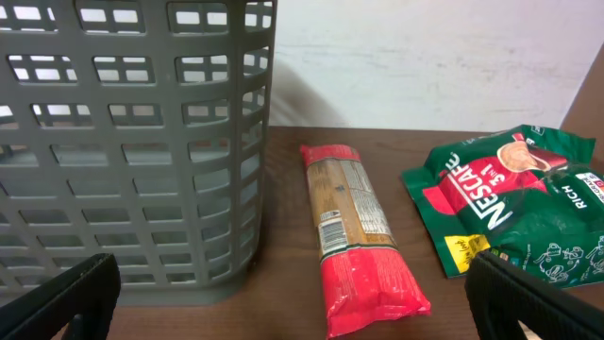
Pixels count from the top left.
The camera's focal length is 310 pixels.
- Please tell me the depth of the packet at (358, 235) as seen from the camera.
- approx. 30.6 cm
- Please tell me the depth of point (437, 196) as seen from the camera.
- approx. 39.7 cm
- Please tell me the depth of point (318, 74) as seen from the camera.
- approx. 57.9 cm
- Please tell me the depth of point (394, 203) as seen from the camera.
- approx. 41.5 cm
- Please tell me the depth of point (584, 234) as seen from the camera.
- approx. 27.0 cm
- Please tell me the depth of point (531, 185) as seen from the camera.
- approx. 30.1 cm
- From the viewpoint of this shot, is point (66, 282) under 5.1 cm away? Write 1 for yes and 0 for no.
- 0
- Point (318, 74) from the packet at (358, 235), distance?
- approx. 36.7 cm
